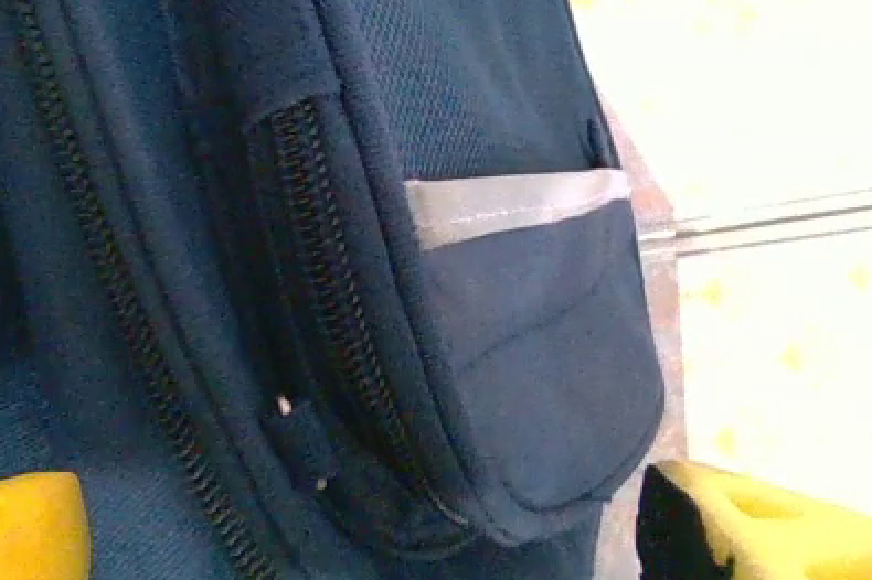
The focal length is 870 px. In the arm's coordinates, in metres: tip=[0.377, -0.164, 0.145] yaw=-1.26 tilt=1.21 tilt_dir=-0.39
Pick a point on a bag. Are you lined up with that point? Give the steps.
Bag: at (210, 104)
Going straight down, the gripper lands at: (169, 513)
Error right in the picture ≈ -0.010 m, ignoring height (the point only appears right of the landing spot because of the viewpoint)
Error up in the picture ≈ 0.048 m
Picture right, in the arm's axes = (cos(yaw), sin(yaw)) = (cos(-1.26), sin(-1.26)) = (0.306, -0.952)
Picture up, in the arm's axes = (-sin(yaw), cos(yaw)) = (0.952, 0.306)
Move = error right * picture right + error up * picture up = -0.010 * (0.306, -0.952) + 0.048 * (0.952, 0.306) = (0.043, 0.024) m
Target = tip + move = (0.377, -0.164) + (0.043, 0.024) = (0.420, -0.140) m
Distance to move = sqrt(0.043^2 + 0.024^2) = 0.049 m
Lined up (within 0.02 m)? 0.049 >= 0.02, so no
